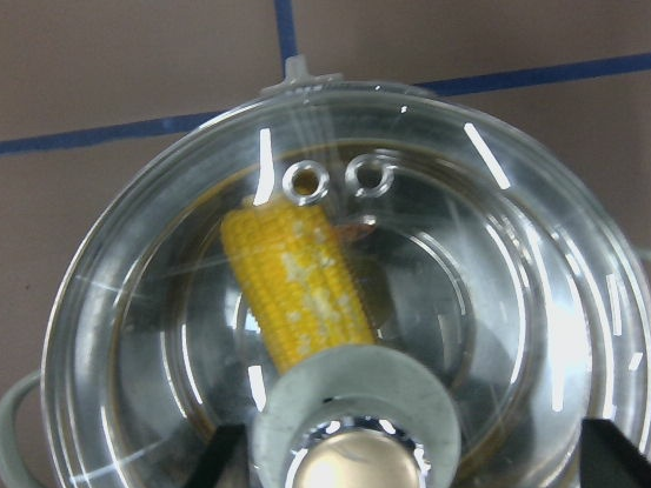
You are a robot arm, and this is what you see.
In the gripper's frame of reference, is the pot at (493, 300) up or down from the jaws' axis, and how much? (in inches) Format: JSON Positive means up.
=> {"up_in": 0.4}
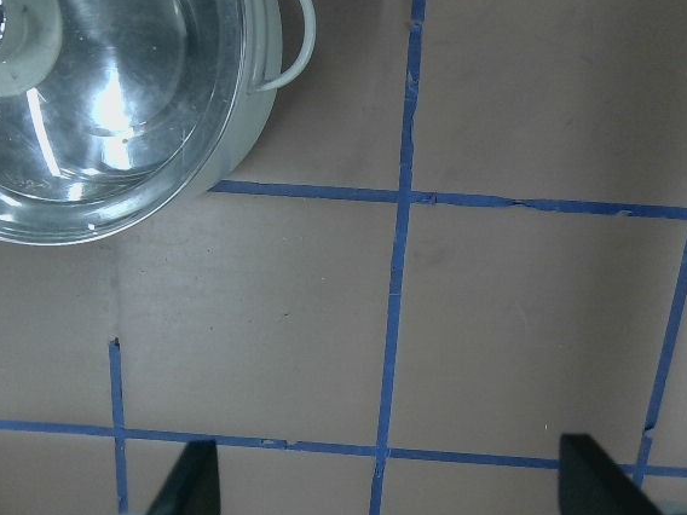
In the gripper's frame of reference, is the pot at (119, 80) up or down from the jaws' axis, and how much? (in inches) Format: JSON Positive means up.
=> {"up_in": 6.0}
